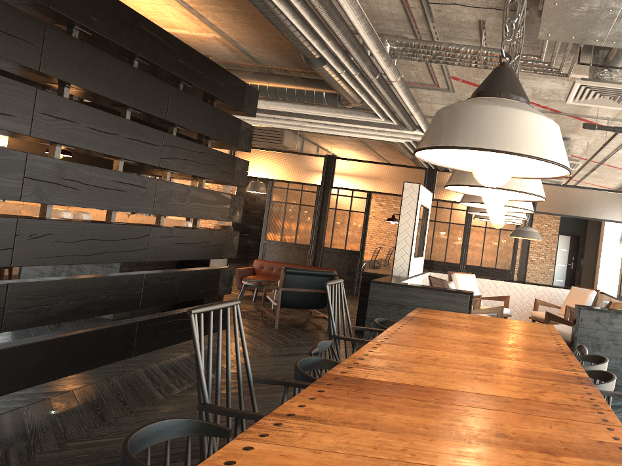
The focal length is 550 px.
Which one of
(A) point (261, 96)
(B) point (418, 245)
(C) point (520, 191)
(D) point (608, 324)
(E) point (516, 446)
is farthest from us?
(B) point (418, 245)

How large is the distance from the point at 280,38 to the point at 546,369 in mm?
4231

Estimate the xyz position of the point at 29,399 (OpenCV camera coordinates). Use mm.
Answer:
(-1704, 1069, 4242)

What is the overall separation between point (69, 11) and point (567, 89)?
413cm

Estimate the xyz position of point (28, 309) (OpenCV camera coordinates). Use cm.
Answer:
(-164, 47, 405)

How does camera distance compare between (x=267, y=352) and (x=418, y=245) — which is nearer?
(x=267, y=352)

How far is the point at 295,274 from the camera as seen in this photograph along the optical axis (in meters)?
7.56

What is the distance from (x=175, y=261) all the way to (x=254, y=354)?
4.05 ft

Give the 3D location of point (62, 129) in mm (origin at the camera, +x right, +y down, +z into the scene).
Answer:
(-1477, -651, 4091)

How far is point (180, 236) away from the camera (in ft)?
17.9

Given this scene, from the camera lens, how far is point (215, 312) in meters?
6.20

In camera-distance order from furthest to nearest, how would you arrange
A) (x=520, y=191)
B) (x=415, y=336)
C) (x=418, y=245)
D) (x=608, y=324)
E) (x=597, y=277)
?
1. (x=597, y=277)
2. (x=418, y=245)
3. (x=608, y=324)
4. (x=415, y=336)
5. (x=520, y=191)

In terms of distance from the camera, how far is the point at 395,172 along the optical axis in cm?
1053

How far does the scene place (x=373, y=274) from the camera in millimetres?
7532

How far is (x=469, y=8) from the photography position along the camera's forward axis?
12.7ft

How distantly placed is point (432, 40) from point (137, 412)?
359cm

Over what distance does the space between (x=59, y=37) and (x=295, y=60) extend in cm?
268

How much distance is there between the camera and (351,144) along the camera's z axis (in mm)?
11470

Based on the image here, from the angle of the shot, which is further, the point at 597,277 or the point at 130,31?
the point at 597,277

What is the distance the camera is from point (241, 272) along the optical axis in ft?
33.4

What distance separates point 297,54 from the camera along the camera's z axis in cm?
598

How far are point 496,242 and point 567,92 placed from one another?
5.96 meters

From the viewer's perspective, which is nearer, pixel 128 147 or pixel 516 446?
pixel 516 446
